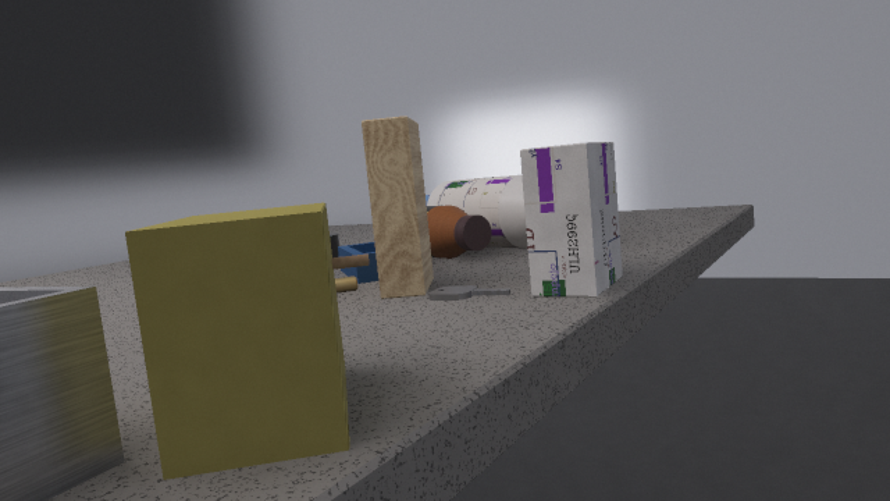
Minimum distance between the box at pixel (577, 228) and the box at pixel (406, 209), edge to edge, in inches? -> approx. 3in
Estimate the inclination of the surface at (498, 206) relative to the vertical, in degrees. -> approx. 14 degrees
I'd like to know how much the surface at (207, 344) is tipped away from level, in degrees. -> approx. 90 degrees
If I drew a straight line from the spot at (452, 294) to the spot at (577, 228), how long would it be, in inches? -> approx. 3in
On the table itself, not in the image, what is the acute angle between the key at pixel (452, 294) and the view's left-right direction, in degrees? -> approx. 23 degrees
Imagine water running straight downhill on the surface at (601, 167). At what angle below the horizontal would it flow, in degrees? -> approx. 90 degrees
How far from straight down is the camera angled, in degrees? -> approx. 83 degrees
